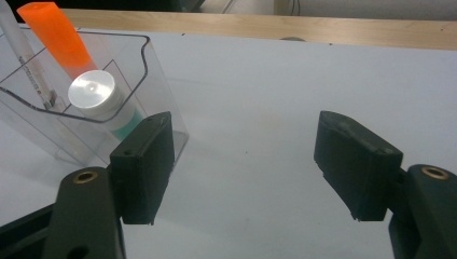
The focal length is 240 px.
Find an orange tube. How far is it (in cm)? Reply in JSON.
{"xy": [57, 37], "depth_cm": 14.9}
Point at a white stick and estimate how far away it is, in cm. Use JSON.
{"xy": [25, 53], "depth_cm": 17.9}
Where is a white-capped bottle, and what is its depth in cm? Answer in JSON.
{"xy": [96, 94], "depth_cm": 12.8}
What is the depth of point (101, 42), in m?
0.164
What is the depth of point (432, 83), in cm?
23.0
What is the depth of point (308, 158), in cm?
19.6
